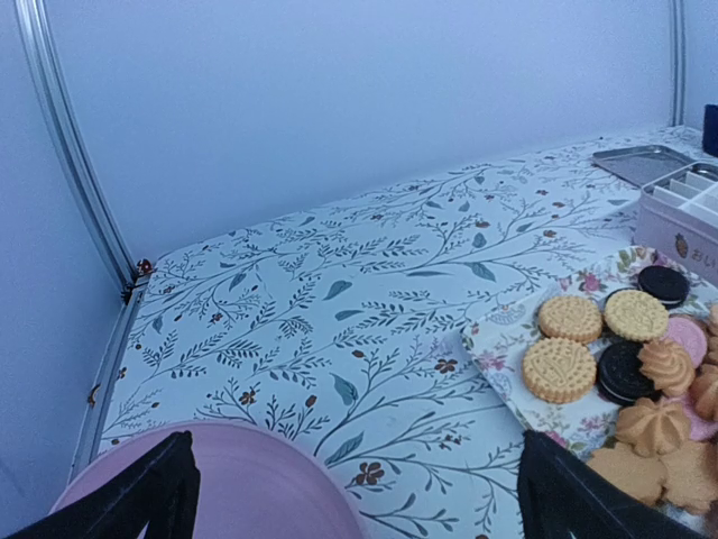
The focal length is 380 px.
I'd like to know which is nearer the camera: the spot at (x=617, y=314) or the pink plate at (x=224, y=489).
=> pink plate at (x=224, y=489)
how far away is the pink plate at (x=224, y=489) from the spot at (x=291, y=427)
Answer in millimeters. Just the number.
=> 59
what depth is the spot at (x=399, y=344) at
Answer in millimeters. Just the number.
=> 271
Along the viewing direction, how far away is the spot at (x=291, y=427) in millimeters? Just the number.
=> 224
Which sits closer to the camera, the spot at (x=273, y=244) or the spot at (x=503, y=401), in this frame?
=> spot at (x=503, y=401)
How far apart are the spot at (x=399, y=344) and the spot at (x=273, y=244) in real space, point to point in millimeters? Just the number.
=> 233
